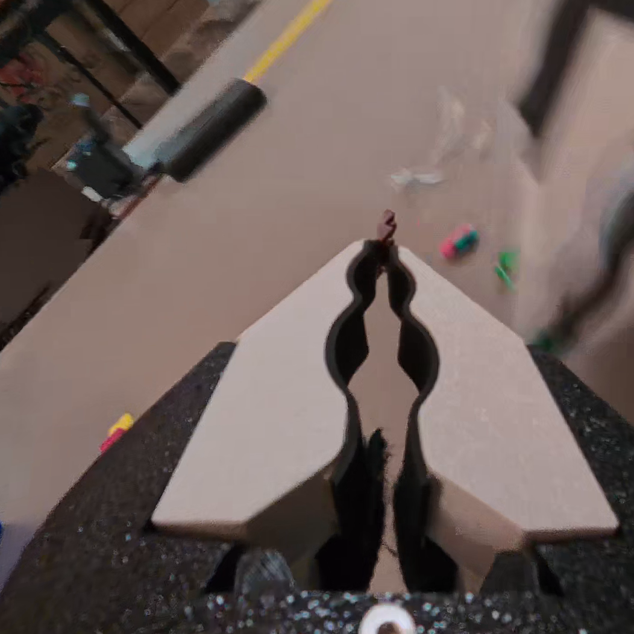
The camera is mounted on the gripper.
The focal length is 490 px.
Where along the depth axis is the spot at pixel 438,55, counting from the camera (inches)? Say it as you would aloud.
fifteen inches
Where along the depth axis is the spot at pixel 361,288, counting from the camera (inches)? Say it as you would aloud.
five inches
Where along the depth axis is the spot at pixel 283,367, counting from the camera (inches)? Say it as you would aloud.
four inches
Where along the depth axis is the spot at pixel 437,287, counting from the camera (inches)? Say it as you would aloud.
four inches
